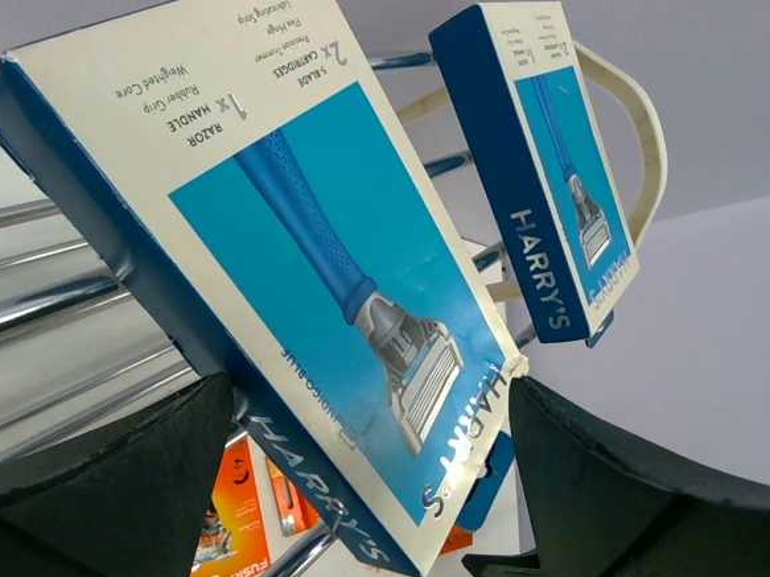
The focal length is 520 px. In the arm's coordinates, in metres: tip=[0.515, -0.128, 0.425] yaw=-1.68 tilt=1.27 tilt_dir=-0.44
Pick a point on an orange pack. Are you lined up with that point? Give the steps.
Orange pack: at (231, 553)
Where the gripper would land if it went straight down: (335, 386)
Gap right in the image ≈ 0.183 m, after correcting for the viewing angle (in raw pixels, the point is left of the landing spot)
Gap up in the image ≈ -0.119 m
Image right, in the arm's axes = (cos(yaw), sin(yaw)) = (cos(-1.68), sin(-1.68)) = (-0.109, -0.994)
Image up, in the arm's axes = (-sin(yaw), cos(yaw)) = (0.994, -0.109)
Move = gap right * image right + gap up * image up = 0.183 * (-0.109, -0.994) + (-0.119) * (0.994, -0.109) = (-0.138, -0.169) m
Target = tip + move = (0.515, -0.128) + (-0.138, -0.169) = (0.377, -0.297) m
Distance to move = sqrt((-0.138)^2 + (-0.169)^2) = 0.218 m
Lined up (within 0.02 m)? 0.218 >= 0.02, so no
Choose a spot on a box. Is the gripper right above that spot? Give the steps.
Box: at (221, 144)
Where the gripper would land if it went straight down: (335, 386)
Gap right in the image ≈ -0.047 m
Gap up in the image ≈ 0.060 m
Image right, in the arm's axes = (cos(yaw), sin(yaw)) = (cos(-1.68), sin(-1.68)) = (-0.109, -0.994)
Image up, in the arm's axes = (-sin(yaw), cos(yaw)) = (0.994, -0.109)
Move = gap right * image right + gap up * image up = -0.047 * (-0.109, -0.994) + 0.060 * (0.994, -0.109) = (0.065, 0.040) m
Target = tip + move = (0.515, -0.128) + (0.065, 0.040) = (0.580, -0.088) m
Distance to move = sqrt(0.065^2 + 0.040^2) = 0.076 m
Lined up (within 0.02 m)? 0.076 >= 0.02, so no
